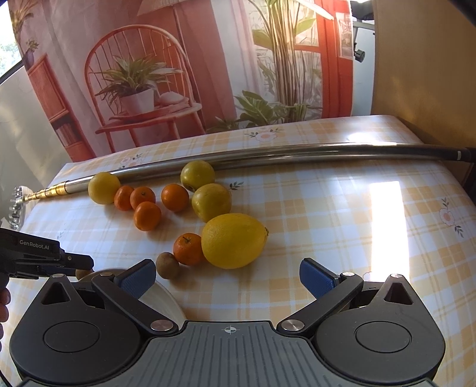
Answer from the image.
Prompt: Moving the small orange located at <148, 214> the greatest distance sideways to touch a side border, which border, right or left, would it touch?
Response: right

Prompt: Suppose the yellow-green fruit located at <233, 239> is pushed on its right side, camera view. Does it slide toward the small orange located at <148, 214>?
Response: yes

